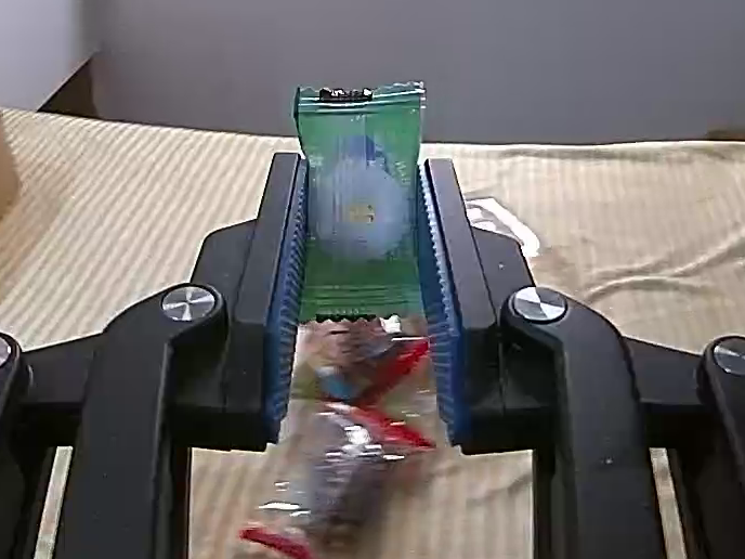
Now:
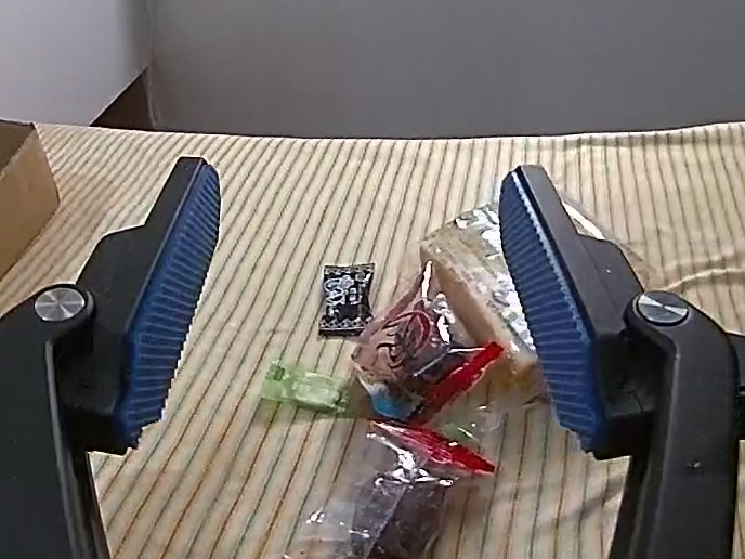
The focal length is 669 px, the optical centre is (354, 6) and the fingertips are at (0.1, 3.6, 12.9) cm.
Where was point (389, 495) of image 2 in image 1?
[341, 468]
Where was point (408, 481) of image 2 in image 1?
[358, 455]
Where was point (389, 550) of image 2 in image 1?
[343, 516]
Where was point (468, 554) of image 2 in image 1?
[412, 521]
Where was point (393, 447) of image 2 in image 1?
[343, 425]
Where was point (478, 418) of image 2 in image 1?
[419, 401]
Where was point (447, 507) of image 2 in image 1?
[393, 479]
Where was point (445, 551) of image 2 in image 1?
[392, 518]
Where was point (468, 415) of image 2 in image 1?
[410, 397]
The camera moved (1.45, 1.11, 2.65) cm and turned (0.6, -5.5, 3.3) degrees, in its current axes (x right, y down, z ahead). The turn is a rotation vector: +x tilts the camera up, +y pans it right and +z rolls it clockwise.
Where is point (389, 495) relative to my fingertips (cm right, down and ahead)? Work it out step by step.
Same point in image 1: (341, 468)
Lens distortion: too large to triangulate
Depth ≈ 18.6 cm
Right of the camera ≈ 1.2 cm
Down from the camera ≈ 17.0 cm
From the fingertips = (right, down, depth) − fingertips = (1.2, 17.0, 18.6) − (0.1, 3.6, 12.9) = (1.1, 13.4, 5.7) cm
Between the fingers? no
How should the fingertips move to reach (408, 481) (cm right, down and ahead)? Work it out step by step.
Same point in image 1: (358, 455)
Lens distortion: too large to triangulate
Depth ≈ 19.1 cm
Right of the camera ≈ 1.9 cm
Down from the camera ≈ 16.7 cm
From the fingertips = (right, down, depth) − fingertips = (1.9, 16.7, 19.1) − (0.1, 3.6, 12.9) = (1.8, 13.1, 6.2) cm
Between the fingers? no
